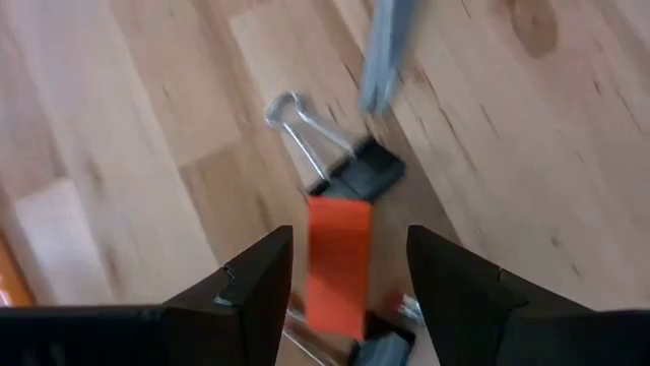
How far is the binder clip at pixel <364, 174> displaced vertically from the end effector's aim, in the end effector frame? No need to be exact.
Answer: Up by 18 mm
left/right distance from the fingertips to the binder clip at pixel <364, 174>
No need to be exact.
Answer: Right by 3 mm
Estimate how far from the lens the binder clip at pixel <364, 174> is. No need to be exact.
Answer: 120 mm
